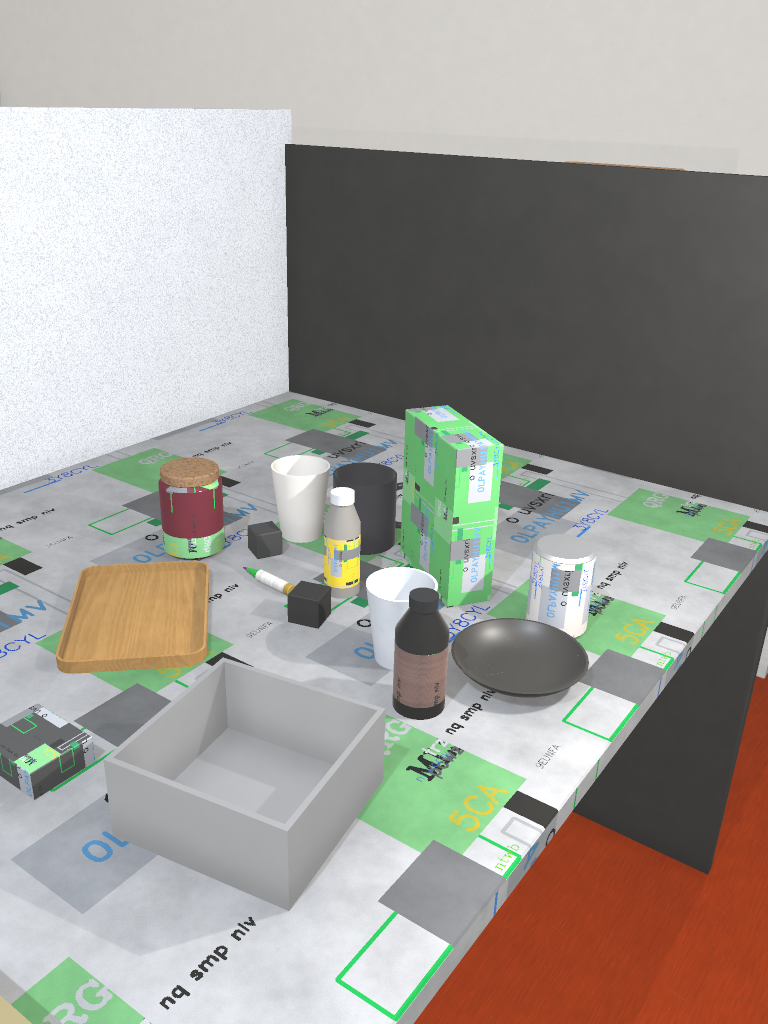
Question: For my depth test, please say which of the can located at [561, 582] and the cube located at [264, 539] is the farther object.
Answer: cube

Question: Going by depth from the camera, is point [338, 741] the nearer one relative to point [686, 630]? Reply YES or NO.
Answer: YES

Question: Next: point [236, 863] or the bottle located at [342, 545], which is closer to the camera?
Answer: point [236, 863]

